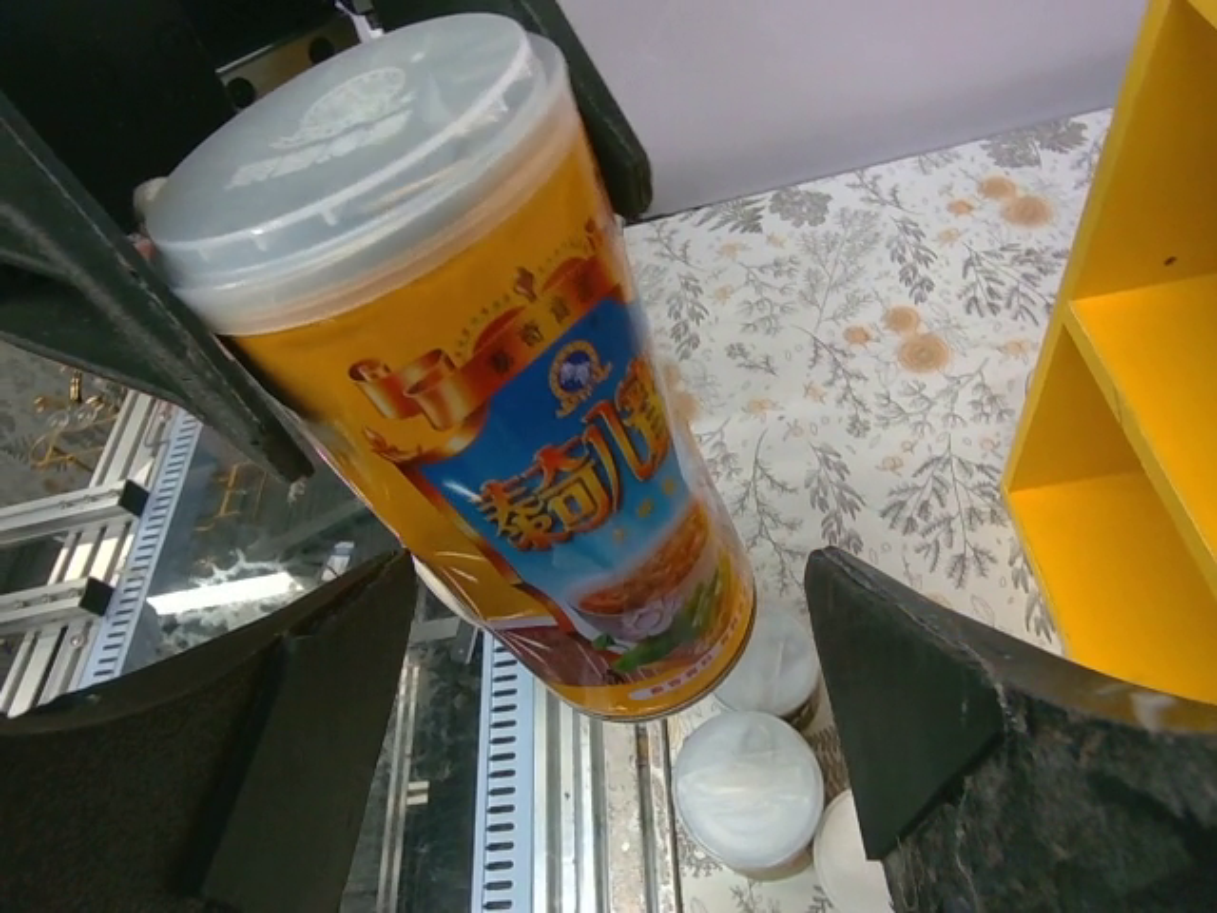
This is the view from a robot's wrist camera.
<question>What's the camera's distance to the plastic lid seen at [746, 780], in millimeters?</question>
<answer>Relative to the camera, the plastic lid seen at [746, 780] sits at a depth of 374 millimeters.</answer>
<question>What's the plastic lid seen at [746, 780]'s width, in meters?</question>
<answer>The plastic lid seen at [746, 780] has a width of 0.074 meters.</answer>
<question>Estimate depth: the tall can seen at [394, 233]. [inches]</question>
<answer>The tall can seen at [394, 233] sits 3.4 inches from the camera.</answer>
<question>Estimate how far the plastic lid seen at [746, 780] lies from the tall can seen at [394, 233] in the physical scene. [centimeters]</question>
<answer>The tall can seen at [394, 233] and the plastic lid seen at [746, 780] sit about 35.5 centimeters from each other.</answer>
